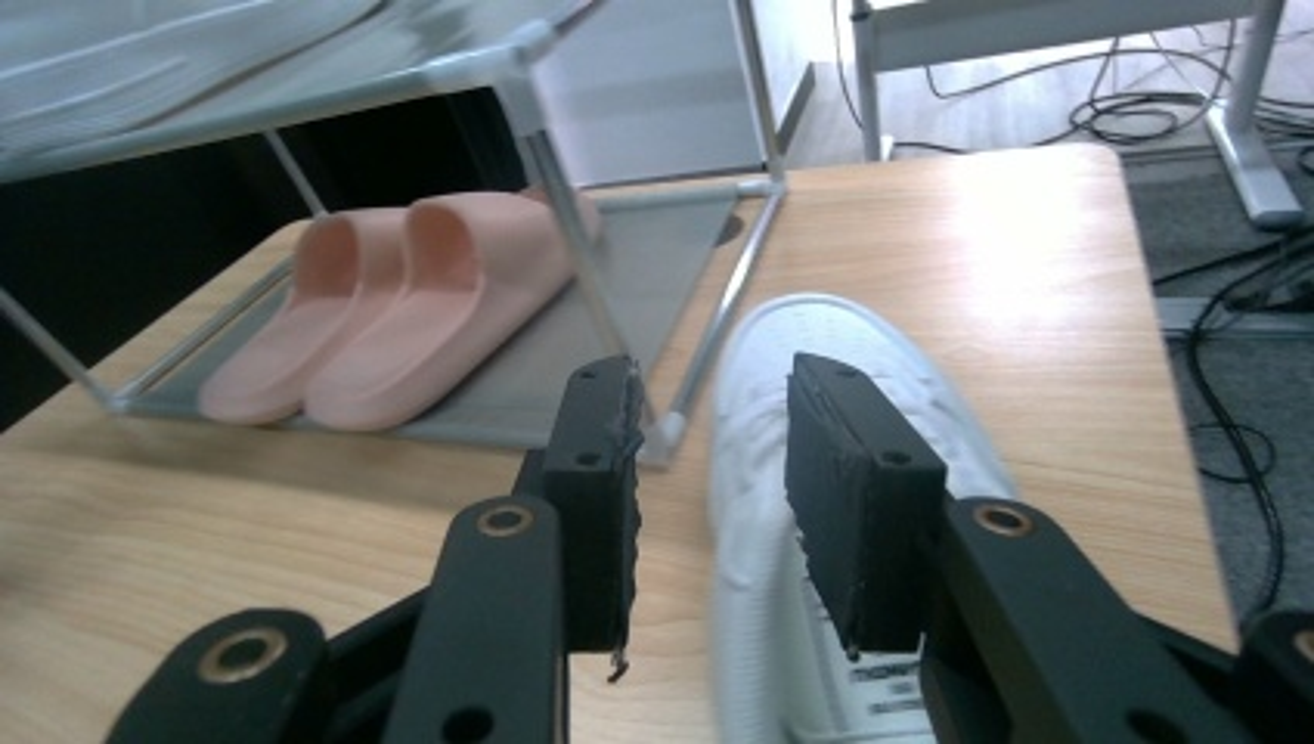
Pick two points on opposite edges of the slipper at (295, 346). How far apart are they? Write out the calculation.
True size ≈ 17.0 cm
Opposite edges: (245, 423), (387, 208)
Apparent size = √((387 - 245)² + (423 - 208)²) = 258 px
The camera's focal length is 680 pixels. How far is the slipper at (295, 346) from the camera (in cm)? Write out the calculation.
Depth = focal length · true size / apparent size = 680 · 17.0 / 258 = 44.8 cm
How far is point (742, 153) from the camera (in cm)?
183.1
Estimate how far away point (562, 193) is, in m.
0.236
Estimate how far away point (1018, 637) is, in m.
0.054
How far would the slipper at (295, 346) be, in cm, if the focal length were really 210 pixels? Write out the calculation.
Depth = focal length · true size / apparent size = 210 · 17.0 / 258 = 13.8 cm
